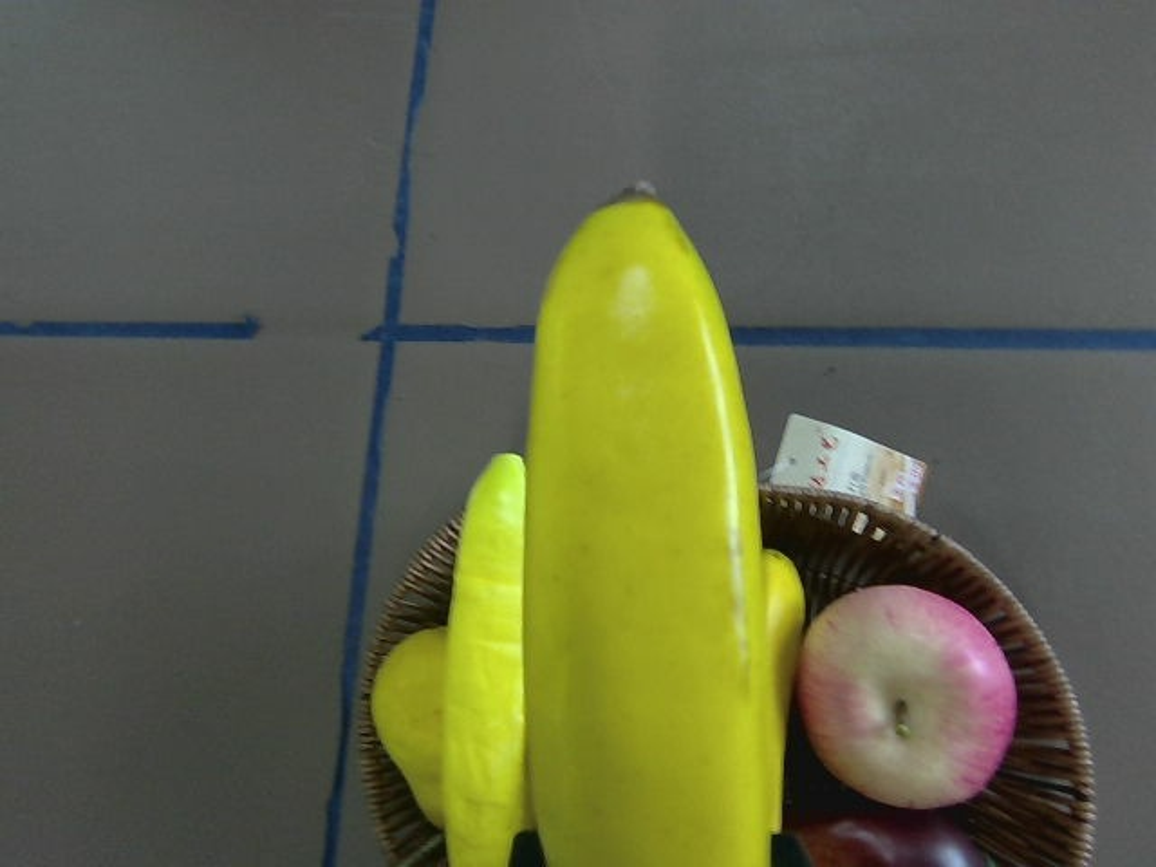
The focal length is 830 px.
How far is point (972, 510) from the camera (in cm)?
39.0
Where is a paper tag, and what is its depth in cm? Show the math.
Position in the image: (820, 456)
Endpoints: (779, 448), (919, 490)
Size in pixels = √((919 − 779)² + (490 − 448)²) = 146 px
True size ≈ 7.2 cm
Depth = focal length × true size / size in pixels = 830 × 7.2 / 146 = 40.9 cm
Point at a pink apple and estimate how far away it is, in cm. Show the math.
Position in the image: (905, 681)
Endpoints: (906, 586), (906, 806)
Size in pixels = 806 − 586 = 220 px
True size ≈ 8.1 cm
Depth = focal length × true size / size in pixels = 830 × 8.1 / 220 = 30.6 cm
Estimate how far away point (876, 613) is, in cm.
32.2
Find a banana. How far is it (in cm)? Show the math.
Position in the image: (647, 696)
Endpoints: (526, 530), (759, 526)
Size in pixels = √((759 − 526)² + (530 − 526)²) = 233 px
True size ≈ 3.6 cm
Depth = focal length × true size / size in pixels = 830 × 3.6 / 233 = 12.8 cm
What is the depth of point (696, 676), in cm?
11.8
